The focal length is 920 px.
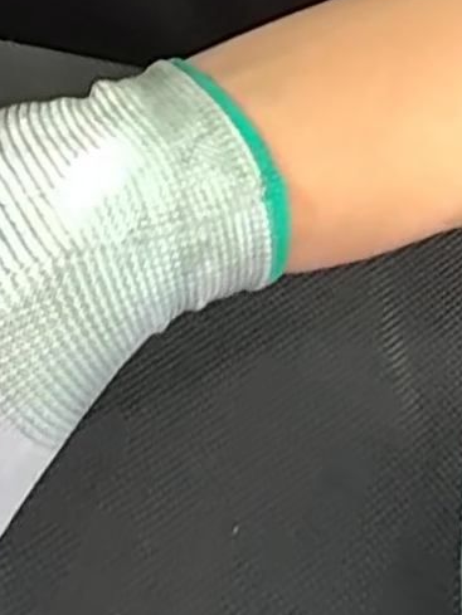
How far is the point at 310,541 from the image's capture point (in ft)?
0.78

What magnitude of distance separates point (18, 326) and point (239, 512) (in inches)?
3.56

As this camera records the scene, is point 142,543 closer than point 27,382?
No

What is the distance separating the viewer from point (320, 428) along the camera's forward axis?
24.3 cm

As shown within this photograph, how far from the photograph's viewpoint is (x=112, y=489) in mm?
240

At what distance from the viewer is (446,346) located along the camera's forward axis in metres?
0.25

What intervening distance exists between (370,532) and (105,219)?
108 mm

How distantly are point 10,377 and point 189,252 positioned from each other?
0.04 meters

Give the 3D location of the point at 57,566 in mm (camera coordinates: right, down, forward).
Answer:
(-43, 63, 234)

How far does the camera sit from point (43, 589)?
0.764 feet

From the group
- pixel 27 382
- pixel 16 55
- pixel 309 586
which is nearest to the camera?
pixel 27 382

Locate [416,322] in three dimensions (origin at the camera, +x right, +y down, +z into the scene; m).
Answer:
(0.050, 0.004, 0.253)

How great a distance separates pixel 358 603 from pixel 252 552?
0.03 meters

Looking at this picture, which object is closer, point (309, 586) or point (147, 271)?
point (147, 271)

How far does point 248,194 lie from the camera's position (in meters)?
0.19

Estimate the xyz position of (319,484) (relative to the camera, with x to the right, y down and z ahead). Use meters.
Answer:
(0.022, 0.044, 0.240)

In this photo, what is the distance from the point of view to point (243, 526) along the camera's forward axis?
239mm

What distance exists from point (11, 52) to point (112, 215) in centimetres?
11.9

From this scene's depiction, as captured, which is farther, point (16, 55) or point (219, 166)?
point (16, 55)

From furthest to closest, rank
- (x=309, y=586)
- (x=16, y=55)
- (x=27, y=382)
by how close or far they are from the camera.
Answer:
(x=16, y=55)
(x=309, y=586)
(x=27, y=382)

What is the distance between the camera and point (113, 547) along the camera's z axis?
0.24 metres

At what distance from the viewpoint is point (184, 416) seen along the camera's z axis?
0.24m
